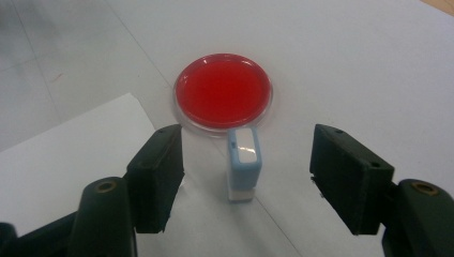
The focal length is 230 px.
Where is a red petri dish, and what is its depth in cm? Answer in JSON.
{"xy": [223, 85], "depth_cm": 19.0}
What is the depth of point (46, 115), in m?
0.19
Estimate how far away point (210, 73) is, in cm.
19.6
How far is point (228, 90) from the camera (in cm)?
18.7
